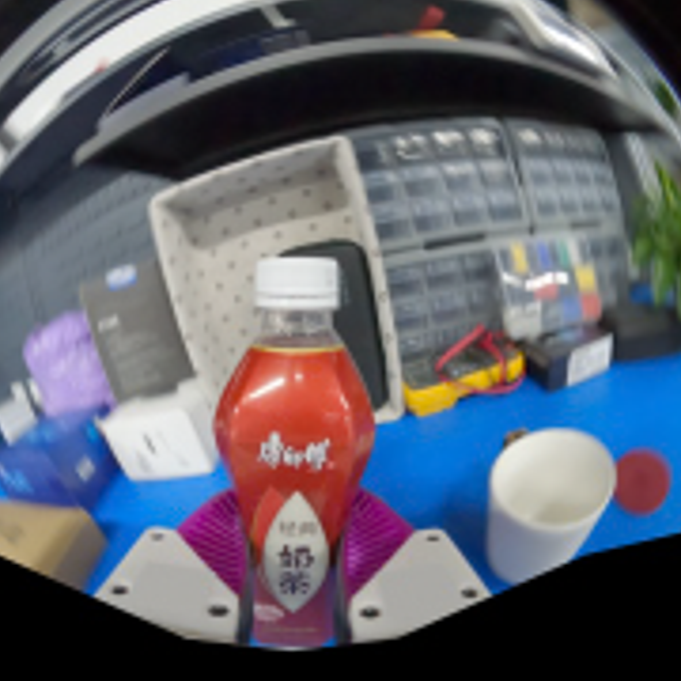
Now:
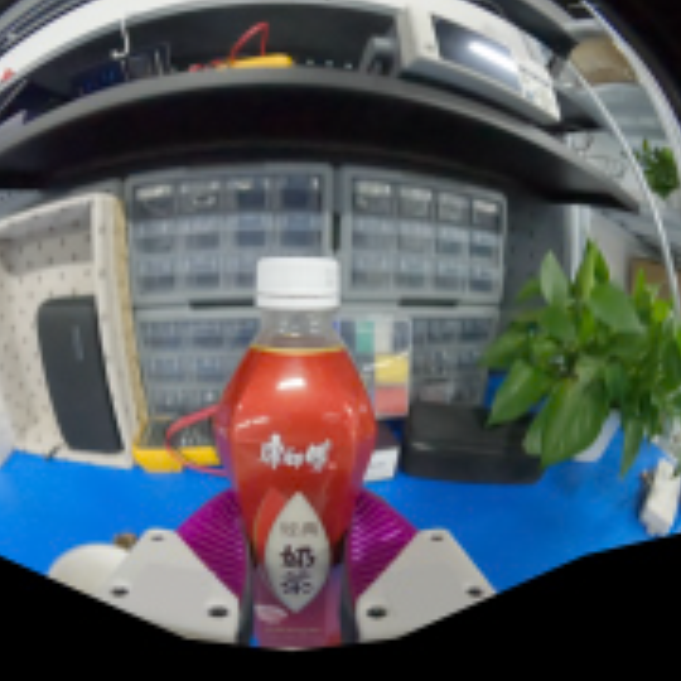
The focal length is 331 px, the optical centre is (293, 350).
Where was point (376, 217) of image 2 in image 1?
[538, 158]
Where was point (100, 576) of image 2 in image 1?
[504, 495]
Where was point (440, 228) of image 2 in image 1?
[575, 164]
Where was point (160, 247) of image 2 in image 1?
[386, 196]
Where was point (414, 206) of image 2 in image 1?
[556, 147]
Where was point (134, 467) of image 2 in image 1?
[404, 415]
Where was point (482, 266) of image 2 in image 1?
[605, 191]
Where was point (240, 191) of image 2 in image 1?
[440, 141]
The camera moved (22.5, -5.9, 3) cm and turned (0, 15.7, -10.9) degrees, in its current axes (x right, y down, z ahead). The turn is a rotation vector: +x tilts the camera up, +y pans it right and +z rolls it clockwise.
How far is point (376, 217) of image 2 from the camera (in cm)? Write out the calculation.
Same point in image 1: (538, 158)
Lens distortion: too large to triangulate
Depth ≈ 41.1 cm
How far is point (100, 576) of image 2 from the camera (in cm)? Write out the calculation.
Same point in image 1: (504, 495)
Lens distortion: too large to triangulate
Depth ≈ 17.8 cm
